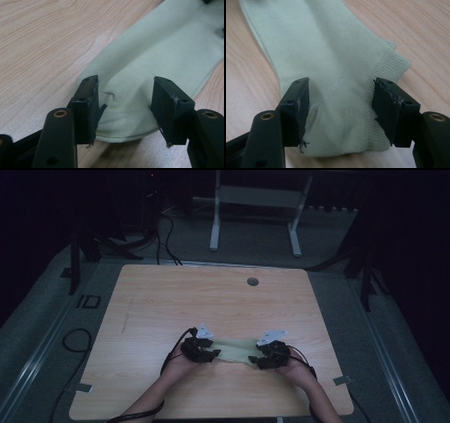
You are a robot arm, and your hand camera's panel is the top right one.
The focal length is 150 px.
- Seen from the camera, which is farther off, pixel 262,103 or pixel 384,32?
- pixel 384,32
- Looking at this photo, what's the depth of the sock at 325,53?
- 0.109m
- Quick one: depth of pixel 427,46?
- 0.142m
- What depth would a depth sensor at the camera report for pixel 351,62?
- 0.103m
